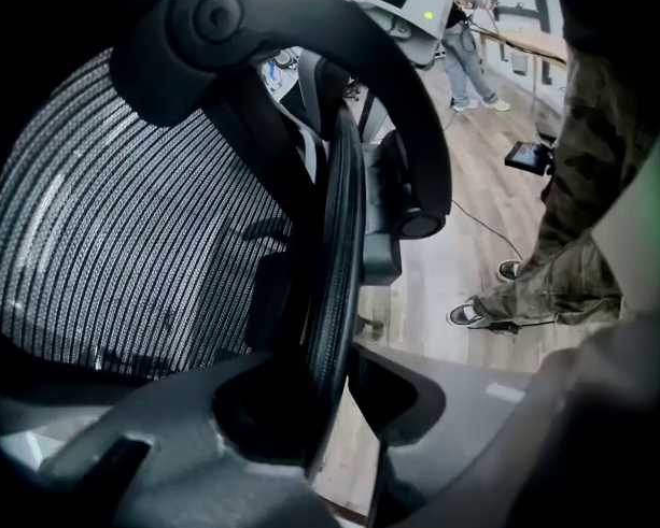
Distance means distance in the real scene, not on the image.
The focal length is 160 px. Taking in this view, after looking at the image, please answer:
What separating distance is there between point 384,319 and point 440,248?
515 mm

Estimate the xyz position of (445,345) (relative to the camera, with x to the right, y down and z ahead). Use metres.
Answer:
(0.572, 0.402, 0.658)

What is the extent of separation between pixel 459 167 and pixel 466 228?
0.51 m

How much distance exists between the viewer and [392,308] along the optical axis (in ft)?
2.84

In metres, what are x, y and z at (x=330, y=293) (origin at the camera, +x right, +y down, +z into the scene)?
(0.000, 0.016, 0.091)

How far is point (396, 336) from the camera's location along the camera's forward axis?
0.80m

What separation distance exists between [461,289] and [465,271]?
4.03 inches

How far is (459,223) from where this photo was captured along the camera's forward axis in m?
0.81

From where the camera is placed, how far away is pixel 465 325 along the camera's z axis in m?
0.63

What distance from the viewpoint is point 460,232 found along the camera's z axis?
79.0 cm

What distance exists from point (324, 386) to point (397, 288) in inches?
35.50

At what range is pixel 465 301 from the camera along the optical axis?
676 millimetres

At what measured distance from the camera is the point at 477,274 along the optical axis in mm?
682

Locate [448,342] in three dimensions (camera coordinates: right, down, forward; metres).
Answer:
(0.588, 0.386, 0.656)

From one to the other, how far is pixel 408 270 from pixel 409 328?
0.33 meters

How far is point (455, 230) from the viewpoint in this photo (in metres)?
0.81

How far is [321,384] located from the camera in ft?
0.25
